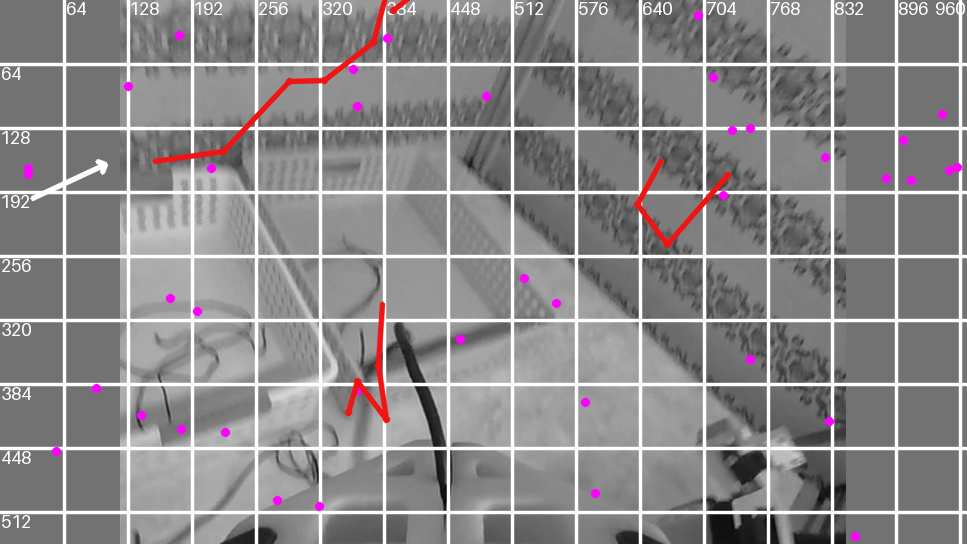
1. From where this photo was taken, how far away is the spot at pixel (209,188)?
578 millimeters
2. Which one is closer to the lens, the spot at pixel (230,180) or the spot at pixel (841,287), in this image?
the spot at pixel (230,180)
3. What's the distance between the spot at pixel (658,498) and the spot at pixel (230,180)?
577 millimeters
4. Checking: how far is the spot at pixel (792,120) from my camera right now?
668 millimeters
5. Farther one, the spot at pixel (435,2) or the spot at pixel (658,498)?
the spot at pixel (435,2)
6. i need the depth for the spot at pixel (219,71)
563 millimeters
